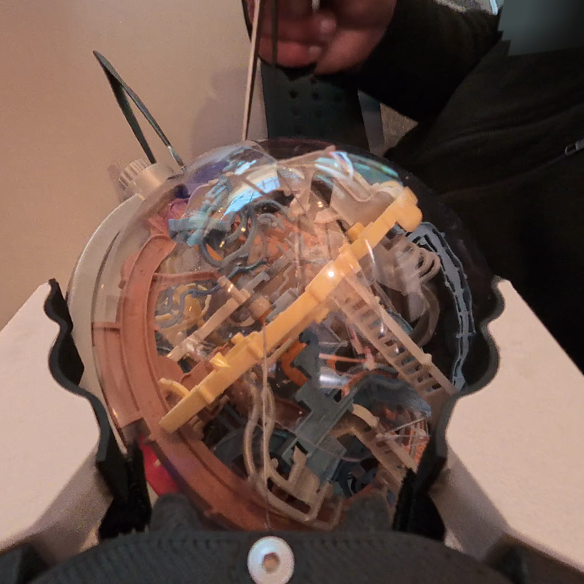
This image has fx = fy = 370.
1. If I'm looking through this camera, how far away is the point at (x=399, y=113)?
The point at (x=399, y=113) is at a depth of 44.0 cm.
2. Which is closest to the camera between the point at (x=557, y=168) and the point at (x=388, y=180)?
From the camera's viewpoint, the closer of the point at (x=557, y=168) and the point at (x=388, y=180) is the point at (x=388, y=180).
3. How far away from the viewer does the point at (x=409, y=138) sit?
In camera coordinates, the point at (x=409, y=138) has a depth of 41.5 cm.
4. Looking at this photo, what's the depth of the point at (x=56, y=137)?
The camera is separated from the point at (x=56, y=137) by 28.9 cm.
5. Distance of the point at (x=403, y=489) from the lens?
The point at (x=403, y=489) is at a depth of 12.0 cm.
6. Between the point at (x=56, y=137) and the point at (x=399, y=113), how far is it?
Going straight from the point at (x=399, y=113) to the point at (x=56, y=137) covers 35.1 cm.
7. Compute the depth of the point at (x=426, y=78) in camera coordinates.
The camera is separated from the point at (x=426, y=78) by 37.8 cm.
